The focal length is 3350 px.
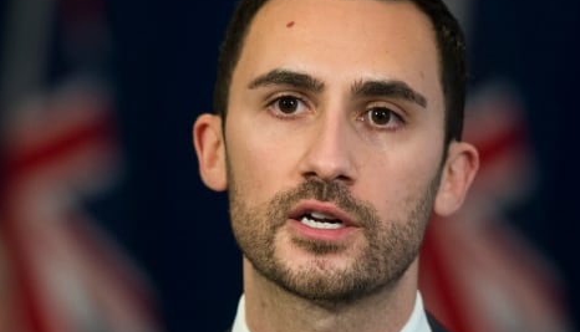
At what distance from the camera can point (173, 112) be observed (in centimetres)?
898

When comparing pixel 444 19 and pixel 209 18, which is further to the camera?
pixel 209 18

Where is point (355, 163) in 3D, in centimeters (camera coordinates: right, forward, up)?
(9, 469, 0)

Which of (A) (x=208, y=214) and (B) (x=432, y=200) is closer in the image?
(B) (x=432, y=200)

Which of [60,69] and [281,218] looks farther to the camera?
[60,69]

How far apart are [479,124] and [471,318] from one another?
1.73 ft

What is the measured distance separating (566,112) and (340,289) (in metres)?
4.08

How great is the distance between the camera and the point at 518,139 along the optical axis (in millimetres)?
8752

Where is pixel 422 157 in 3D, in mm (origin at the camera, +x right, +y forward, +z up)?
(193, 4867, 13)

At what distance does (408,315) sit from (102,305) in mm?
4178

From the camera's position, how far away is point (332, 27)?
16.0 feet

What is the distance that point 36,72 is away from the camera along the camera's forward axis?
30.1ft

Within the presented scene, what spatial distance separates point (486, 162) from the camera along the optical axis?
8.76m

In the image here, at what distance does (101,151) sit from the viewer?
9182mm

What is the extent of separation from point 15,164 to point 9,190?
0.08m

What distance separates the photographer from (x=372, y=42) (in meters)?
4.83

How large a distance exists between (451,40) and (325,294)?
1.94 ft

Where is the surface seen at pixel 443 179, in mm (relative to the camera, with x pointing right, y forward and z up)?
(234, 5094, -21)

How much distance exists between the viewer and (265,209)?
477cm

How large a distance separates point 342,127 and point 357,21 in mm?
232

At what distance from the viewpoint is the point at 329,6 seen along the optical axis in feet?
16.2
